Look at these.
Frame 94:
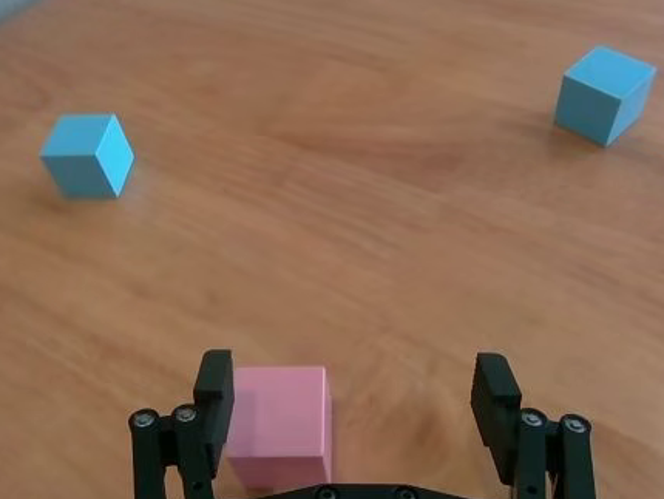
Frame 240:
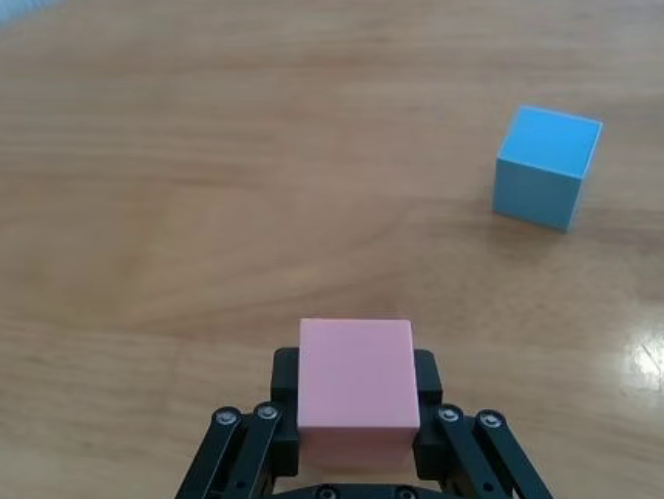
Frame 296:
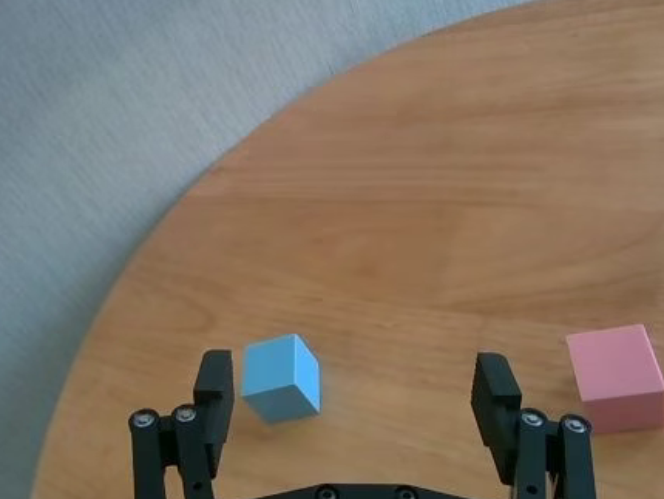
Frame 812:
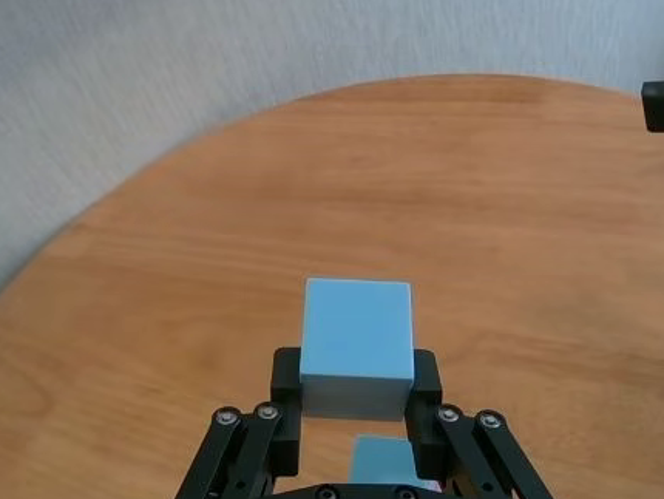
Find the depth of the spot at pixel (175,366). 37.0cm
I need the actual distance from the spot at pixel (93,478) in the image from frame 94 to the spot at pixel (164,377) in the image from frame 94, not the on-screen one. 4.3cm
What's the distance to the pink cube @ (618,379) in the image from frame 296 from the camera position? 23.7cm
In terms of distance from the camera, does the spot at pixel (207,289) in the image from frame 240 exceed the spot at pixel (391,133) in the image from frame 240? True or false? False
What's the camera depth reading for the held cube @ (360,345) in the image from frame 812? 16.2cm
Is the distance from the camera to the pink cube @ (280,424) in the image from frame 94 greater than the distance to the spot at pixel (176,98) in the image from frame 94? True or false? False
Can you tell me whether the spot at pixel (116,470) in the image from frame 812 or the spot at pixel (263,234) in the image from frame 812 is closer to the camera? The spot at pixel (116,470) in the image from frame 812
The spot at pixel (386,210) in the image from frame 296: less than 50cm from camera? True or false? True
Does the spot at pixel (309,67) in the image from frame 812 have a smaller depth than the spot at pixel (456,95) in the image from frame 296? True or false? False
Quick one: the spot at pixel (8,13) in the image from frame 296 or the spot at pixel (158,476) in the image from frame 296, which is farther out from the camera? The spot at pixel (8,13) in the image from frame 296
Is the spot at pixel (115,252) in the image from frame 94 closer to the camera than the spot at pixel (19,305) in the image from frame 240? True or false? False
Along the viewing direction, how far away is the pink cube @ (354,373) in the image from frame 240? 15.4cm
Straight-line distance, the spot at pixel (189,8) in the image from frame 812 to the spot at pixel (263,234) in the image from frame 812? 19.8cm
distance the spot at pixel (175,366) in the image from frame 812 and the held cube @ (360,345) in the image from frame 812 23.7cm
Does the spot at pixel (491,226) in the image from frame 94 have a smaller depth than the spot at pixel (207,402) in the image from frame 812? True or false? True
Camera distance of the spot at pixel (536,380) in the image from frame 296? 28.1cm
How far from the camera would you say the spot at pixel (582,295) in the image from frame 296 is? 30.0cm
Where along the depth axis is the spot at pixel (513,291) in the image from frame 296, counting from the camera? 31.7cm
